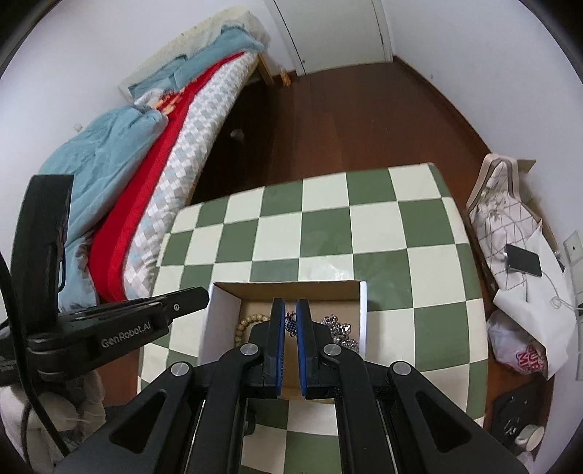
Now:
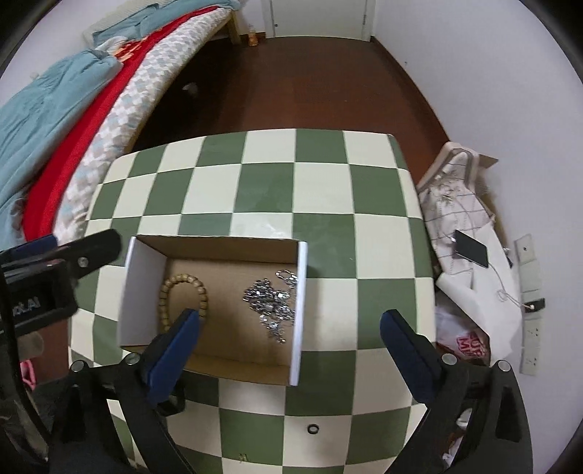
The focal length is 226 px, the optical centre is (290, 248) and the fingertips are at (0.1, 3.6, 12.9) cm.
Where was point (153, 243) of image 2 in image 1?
[230, 288]
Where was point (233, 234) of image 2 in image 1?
[302, 279]
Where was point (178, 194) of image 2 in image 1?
[247, 243]
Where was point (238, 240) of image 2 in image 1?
[307, 284]
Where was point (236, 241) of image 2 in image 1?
[305, 285]
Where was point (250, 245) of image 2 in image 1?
[318, 287]
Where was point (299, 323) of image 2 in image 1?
[363, 352]
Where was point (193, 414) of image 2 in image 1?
[261, 437]
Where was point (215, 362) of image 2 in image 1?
[285, 390]
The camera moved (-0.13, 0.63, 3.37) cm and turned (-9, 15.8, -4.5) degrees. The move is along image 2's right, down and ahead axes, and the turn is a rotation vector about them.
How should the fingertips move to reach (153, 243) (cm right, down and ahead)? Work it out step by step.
In image 1: (230, 288)
Lens distortion: too large to triangulate
Depth ≈ 21.2 cm
Right of the camera ≈ -14.8 cm
Down from the camera ≈ -0.5 cm
Offset = (right, down, depth) − fingertips = (-14.8, -0.5, 21.2) − (0.1, 3.6, 12.9) = (-14.9, -4.1, 8.3) cm
If I closed now, would that point be between the fingertips? no
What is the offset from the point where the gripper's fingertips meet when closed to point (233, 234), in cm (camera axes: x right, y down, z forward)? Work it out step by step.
In image 1: (302, 279)
Lens distortion: small
With the camera's turn undone = (302, 279) rotated by (9, -15.8, 4.5) degrees = (238, 242)
Parallax in y = 242 − 234 = 8 px, too small to triangulate
Depth ≈ 26.8 cm
Right of the camera ≈ -7.0 cm
Down from the camera ≈ -1.6 cm
Offset = (right, down, depth) − fingertips = (-7.0, -1.6, 26.8) − (0.1, 3.6, 12.9) = (-7.1, -5.2, 13.9) cm
If I closed now, would that point be between the fingertips? no
